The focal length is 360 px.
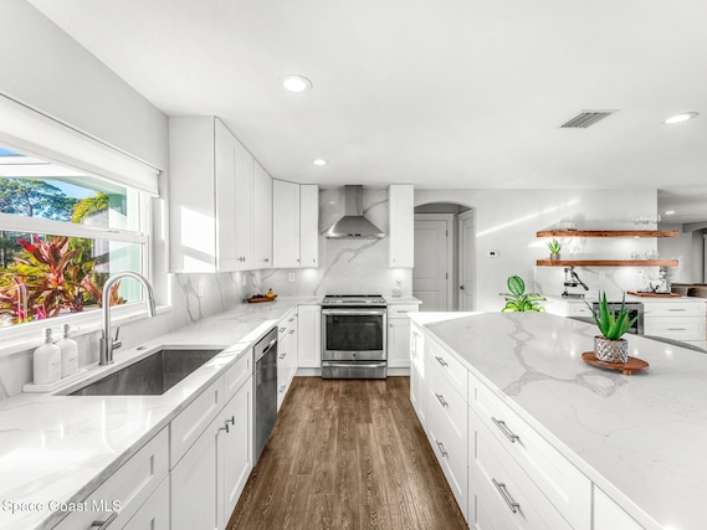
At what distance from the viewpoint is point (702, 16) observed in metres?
1.45

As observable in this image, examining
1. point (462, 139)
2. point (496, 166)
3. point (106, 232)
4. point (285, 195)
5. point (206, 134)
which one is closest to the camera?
point (106, 232)

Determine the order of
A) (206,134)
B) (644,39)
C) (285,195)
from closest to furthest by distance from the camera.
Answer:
(644,39) < (206,134) < (285,195)

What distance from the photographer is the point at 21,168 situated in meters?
1.46

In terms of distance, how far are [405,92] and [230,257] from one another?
5.48 ft

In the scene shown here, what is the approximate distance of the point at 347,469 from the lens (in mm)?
2354

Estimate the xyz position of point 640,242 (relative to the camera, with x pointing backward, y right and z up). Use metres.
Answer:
(-4.99, 3.90, 0.31)

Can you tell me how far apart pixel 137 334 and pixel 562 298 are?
450cm

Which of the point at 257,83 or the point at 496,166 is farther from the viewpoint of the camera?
the point at 496,166

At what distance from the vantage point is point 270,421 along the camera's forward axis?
2607 millimetres

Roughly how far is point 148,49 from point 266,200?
243 cm

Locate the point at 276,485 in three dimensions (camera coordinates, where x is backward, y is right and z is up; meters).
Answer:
(-2.19, -0.46, -1.33)

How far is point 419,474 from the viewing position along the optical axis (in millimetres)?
2303

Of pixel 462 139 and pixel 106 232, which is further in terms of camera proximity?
pixel 462 139

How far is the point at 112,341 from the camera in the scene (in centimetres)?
169

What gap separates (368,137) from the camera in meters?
2.84

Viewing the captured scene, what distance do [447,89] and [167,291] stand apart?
213 cm

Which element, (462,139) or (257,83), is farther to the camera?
(462,139)

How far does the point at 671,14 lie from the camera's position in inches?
56.4

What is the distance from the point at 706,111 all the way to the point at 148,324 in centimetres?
371

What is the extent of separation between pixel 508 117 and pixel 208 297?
2.66 m

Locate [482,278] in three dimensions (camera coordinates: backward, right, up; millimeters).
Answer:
(-4926, 1739, -181)

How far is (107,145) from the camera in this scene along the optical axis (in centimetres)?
183
